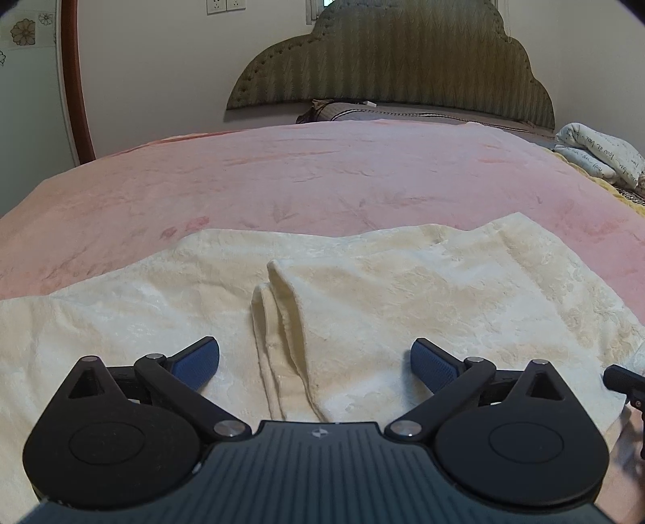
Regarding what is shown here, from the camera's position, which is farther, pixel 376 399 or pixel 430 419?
pixel 376 399

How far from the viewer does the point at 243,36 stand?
3.583ft

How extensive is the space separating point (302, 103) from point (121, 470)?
61.84 inches

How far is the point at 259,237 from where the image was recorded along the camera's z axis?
0.731ft

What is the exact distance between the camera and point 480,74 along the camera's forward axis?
1.33 metres

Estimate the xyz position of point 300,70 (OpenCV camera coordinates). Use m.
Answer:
(-0.085, -0.967, 1.214)

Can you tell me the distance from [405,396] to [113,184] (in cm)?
50.1

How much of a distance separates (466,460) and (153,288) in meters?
0.20

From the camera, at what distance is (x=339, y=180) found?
376mm

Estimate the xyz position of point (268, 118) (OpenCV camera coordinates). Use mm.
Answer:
(-252, -774, 1369)

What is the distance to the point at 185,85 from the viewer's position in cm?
117.9

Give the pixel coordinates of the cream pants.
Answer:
(363, 306)

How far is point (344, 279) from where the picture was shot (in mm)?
175

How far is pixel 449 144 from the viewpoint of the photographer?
0.53 meters

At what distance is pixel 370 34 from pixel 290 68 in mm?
452

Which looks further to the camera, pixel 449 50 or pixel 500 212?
pixel 449 50

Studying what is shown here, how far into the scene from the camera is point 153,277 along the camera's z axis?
0.20 meters

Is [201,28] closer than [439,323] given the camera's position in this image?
No
